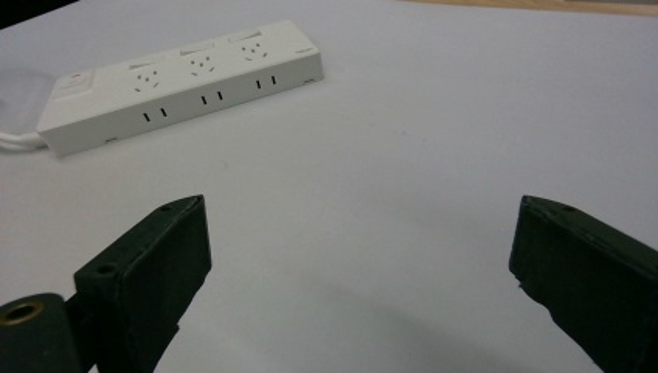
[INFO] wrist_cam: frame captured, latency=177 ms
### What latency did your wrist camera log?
177 ms

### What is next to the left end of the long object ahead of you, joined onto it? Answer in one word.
Cord

### Compared with the point at (649, 125), is the strip seen at (182, 83) farther from the camera? Yes or no?
yes

### The point at (402, 205) and the point at (96, 204): which is further from the camera? Reply in plain English.
The point at (96, 204), it's more distant.

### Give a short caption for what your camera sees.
White power strip on a pale surface

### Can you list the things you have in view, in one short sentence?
I can see a white power strip with its cord, a pale surface, a bit of wood-coloured edge and two dark gripper fingers.

